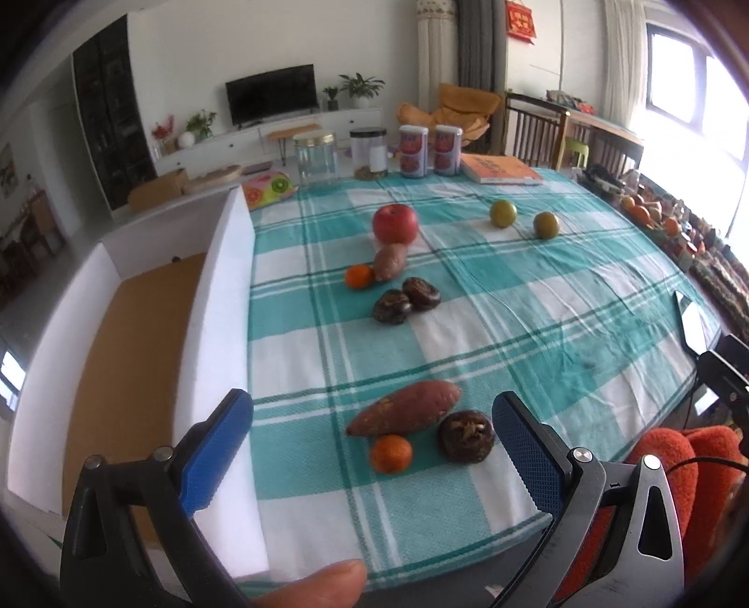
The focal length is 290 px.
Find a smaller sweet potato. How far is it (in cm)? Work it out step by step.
Location: (389, 261)
Opposite edges: (373, 260), (405, 265)
Size in the image = √((405 - 373)² + (265 - 260)²) = 32 px
Real size ≈ 3.9 cm
Distance from the camera = focal length × real size / size in the image = 290 × 3.9 / 32 = 35.3 cm
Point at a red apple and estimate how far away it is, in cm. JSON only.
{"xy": [394, 223], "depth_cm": 38.0}
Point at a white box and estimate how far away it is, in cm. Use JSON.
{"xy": [219, 299], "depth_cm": 24.0}
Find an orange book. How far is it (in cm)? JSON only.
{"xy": [501, 169], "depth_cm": 61.3}
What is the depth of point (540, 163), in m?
1.911
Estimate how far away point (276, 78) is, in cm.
198.1
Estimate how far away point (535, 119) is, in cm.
166.6
